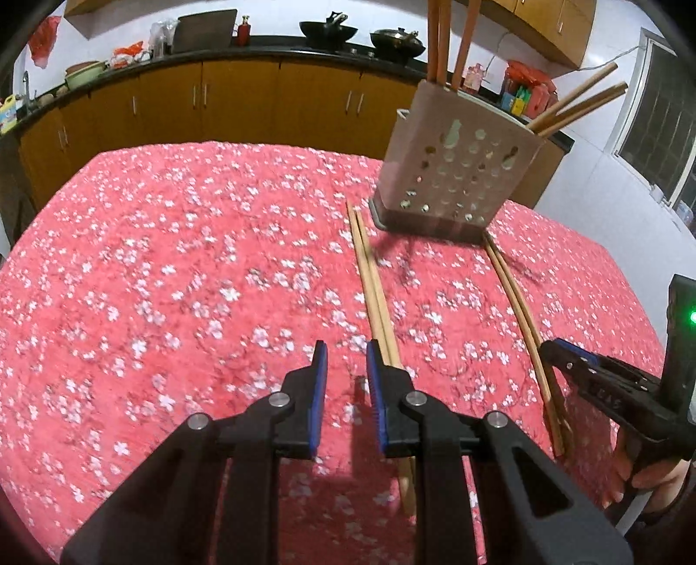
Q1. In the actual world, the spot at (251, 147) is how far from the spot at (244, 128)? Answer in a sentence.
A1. The 3D distance between the spot at (251, 147) and the spot at (244, 128) comes to 105.8 cm.

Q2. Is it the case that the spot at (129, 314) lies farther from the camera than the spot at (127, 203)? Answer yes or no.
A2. No

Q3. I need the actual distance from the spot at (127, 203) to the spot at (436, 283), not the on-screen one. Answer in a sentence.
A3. The vector from the spot at (127, 203) to the spot at (436, 283) has a length of 32.0 cm.

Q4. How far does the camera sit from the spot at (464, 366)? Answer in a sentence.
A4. In this image, the depth of the spot at (464, 366) is roughly 17.1 cm.

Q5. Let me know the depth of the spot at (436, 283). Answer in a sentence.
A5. Measured from the camera, the spot at (436, 283) is 21.9 cm away.

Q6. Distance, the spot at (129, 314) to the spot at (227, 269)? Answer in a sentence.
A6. The 3D distance between the spot at (129, 314) and the spot at (227, 269) comes to 8.2 cm.

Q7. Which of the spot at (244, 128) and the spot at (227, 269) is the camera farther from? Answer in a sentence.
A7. Seen from the camera, of the spot at (244, 128) and the spot at (227, 269) the further one is the spot at (244, 128).

